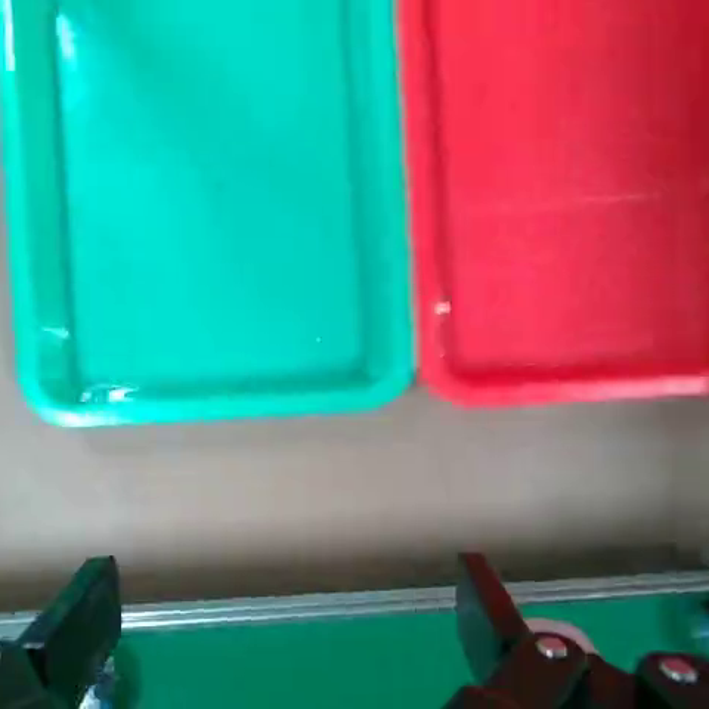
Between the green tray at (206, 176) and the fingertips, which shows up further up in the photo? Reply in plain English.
In the photo, the green tray at (206, 176) appears further up.
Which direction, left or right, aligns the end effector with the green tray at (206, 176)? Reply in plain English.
In this image, the green tray at (206, 176) sits on the gripper's left.
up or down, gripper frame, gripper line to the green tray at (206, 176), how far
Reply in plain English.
The TCP, moving up or down in the tool frame to center on the green tray at (206, 176), needs to go 0.152 meters up.
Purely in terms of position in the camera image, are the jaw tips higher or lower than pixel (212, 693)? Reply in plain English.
In the camera image, the jaw tips appear higher than pixel (212, 693).
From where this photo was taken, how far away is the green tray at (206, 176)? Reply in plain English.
The distance between the camera and the green tray at (206, 176) comes out to 0.400 meters.
